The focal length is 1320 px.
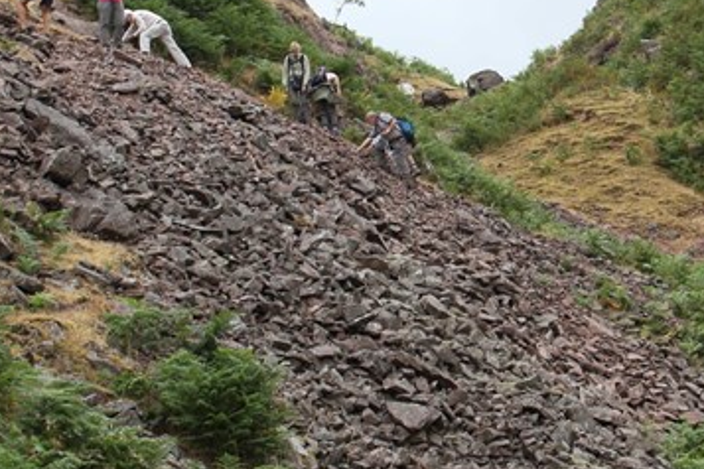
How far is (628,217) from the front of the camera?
2801cm

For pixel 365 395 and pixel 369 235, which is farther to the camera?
pixel 369 235

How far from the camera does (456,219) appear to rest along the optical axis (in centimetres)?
2014

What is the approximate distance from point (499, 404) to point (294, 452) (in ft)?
9.14

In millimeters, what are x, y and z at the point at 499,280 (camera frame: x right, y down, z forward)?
(1965, 619, 17447)

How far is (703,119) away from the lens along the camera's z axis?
1239 inches

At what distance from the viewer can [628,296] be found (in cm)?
1991

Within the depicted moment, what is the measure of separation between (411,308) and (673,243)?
13.5 meters

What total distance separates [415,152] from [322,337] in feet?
33.4

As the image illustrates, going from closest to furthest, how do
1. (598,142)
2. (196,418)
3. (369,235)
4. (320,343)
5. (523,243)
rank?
(196,418), (320,343), (369,235), (523,243), (598,142)

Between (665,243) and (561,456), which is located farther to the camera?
(665,243)

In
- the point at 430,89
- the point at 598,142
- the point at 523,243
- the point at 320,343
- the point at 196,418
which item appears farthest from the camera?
the point at 430,89

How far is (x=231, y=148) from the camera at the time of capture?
17.8 metres

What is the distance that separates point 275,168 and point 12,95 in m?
3.40

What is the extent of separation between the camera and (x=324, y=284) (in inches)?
566

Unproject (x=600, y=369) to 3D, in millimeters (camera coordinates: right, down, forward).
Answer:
(3070, 1678, 16140)

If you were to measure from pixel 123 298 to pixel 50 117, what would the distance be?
14.0 feet

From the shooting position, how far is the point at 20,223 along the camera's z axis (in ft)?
44.7

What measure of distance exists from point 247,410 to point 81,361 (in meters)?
1.50

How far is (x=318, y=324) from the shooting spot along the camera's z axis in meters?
13.6

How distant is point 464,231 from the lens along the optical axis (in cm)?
1965

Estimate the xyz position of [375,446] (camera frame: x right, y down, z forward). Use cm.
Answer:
(22, 186, 1170)

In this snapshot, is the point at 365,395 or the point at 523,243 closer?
the point at 365,395
